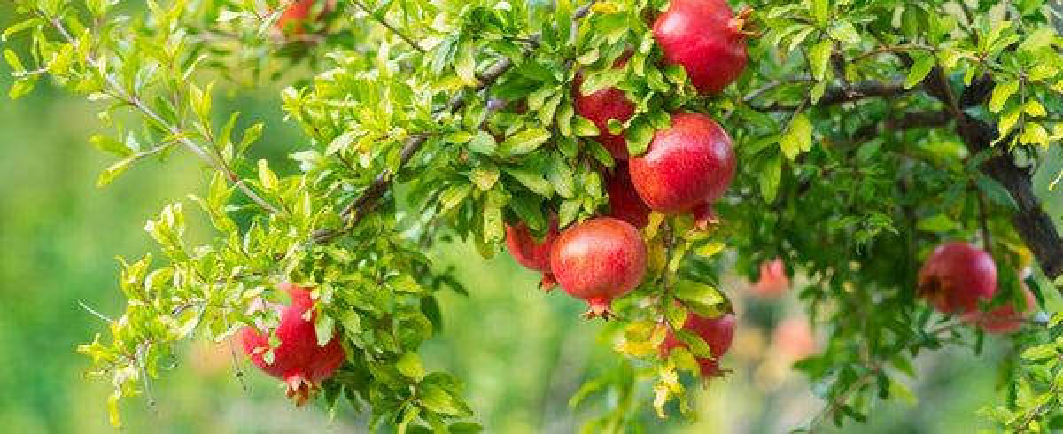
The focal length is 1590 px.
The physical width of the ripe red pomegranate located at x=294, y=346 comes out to 0.10 m.
